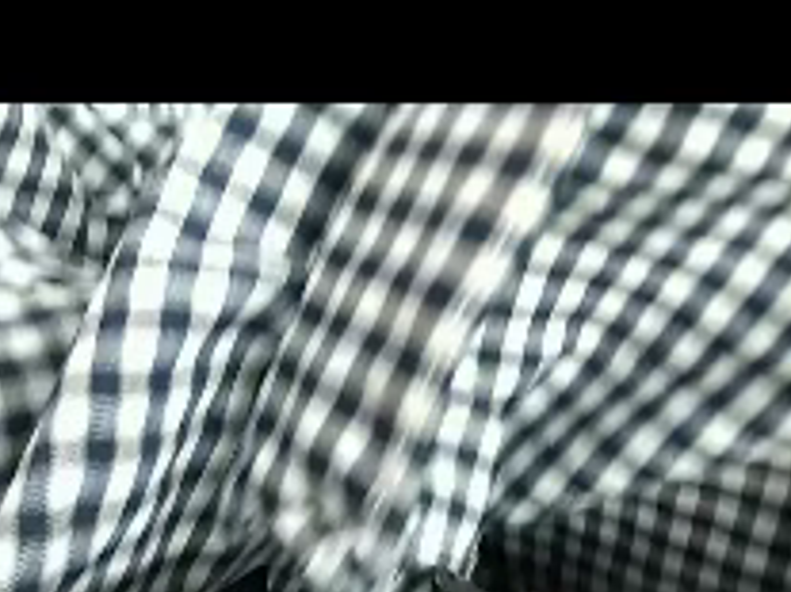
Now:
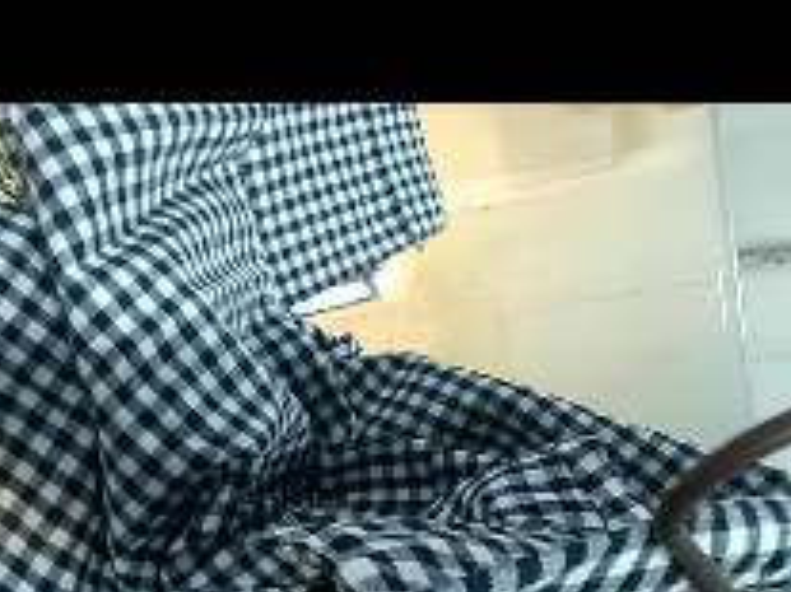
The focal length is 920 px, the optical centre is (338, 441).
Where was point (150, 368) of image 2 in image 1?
out of view
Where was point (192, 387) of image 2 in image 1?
out of view
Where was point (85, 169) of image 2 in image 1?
out of view
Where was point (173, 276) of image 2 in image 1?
out of view
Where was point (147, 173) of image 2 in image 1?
out of view
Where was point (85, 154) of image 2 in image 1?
out of view
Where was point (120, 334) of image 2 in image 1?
out of view
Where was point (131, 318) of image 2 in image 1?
out of view
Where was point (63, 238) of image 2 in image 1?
out of view
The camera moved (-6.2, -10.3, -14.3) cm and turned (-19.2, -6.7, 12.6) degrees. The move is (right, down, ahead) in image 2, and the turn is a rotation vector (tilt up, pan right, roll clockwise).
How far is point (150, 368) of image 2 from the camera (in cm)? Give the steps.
In image 1: out of view, so can't triangulate
Estimated depth: about 29.1 cm
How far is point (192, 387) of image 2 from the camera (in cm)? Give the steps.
In image 1: out of view, so can't triangulate
Estimated depth: about 29.7 cm
